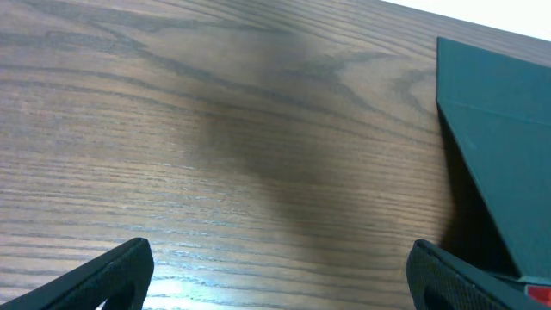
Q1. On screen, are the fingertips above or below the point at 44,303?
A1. above

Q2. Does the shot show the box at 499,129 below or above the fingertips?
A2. above

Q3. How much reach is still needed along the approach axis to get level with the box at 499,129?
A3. 21.6 cm

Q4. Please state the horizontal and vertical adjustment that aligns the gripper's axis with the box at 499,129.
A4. right 24.5 cm, then down 3.6 cm

